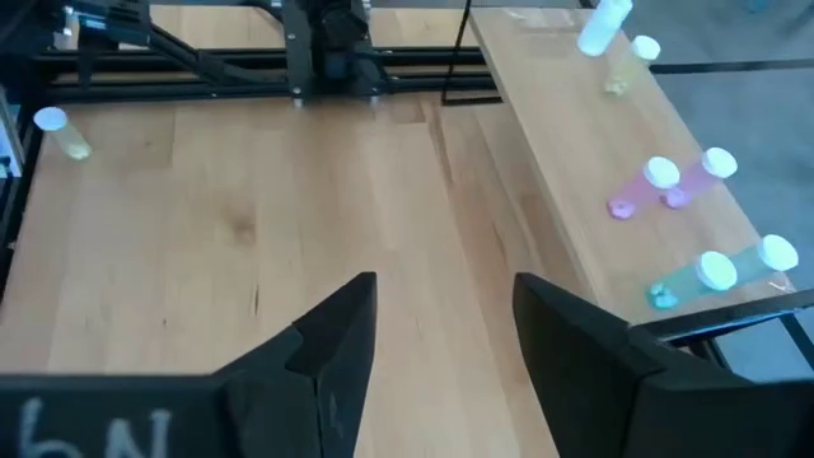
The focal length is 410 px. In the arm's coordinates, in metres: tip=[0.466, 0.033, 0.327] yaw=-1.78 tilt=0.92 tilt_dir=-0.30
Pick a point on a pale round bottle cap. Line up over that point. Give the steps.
Pale round bottle cap: pixel (776, 249)
Going straight down, the gripper lands at: (375, 426)
Offset right in the image: about 0.286 m
Offset up in the image: about 0.103 m
Image right, in the arm's axes = (cos(yaw), sin(yaw)) = (cos(-1.78), sin(-1.78)) = (-0.208, -0.978)
Image up, in the arm's axes = (-sin(yaw), cos(yaw)) = (0.978, -0.208)
Move = offset right * image right + offset up * image up = 0.286 * (-0.208, -0.978) + 0.103 * (0.978, -0.208) = (0.041, -0.301) m
Target = tip + move = (0.466, 0.033) + (0.041, -0.301) = (0.507, -0.268) m
Length of the move = sqrt(0.041^2 + (-0.301)^2) = 0.304 m
Lined up before the move (within 0.02 m)? 0.304 >= 0.02, so no
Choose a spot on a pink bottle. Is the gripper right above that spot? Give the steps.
Pink bottle: pixel (656, 178)
Going straight down, the gripper lands at: (375, 426)
Offset right in the image: about 0.203 m
Offset up in the image: about 0.159 m
Image right, in the arm's axes = (cos(yaw), sin(yaw)) = (cos(-1.78), sin(-1.78)) = (-0.208, -0.978)
Image up, in the arm's axes = (-sin(yaw), cos(yaw)) = (0.978, -0.208)
Move = offset right * image right + offset up * image up = 0.203 * (-0.208, -0.978) + 0.159 * (0.978, -0.208) = (0.113, -0.232) m
Target = tip + move = (0.466, 0.033) + (0.113, -0.232) = (0.579, -0.199) m
Length of the move = sqrt(0.113^2 + (-0.232)^2) = 0.258 m
Lined up (within 0.02 m)? 0.258 >= 0.02, so no
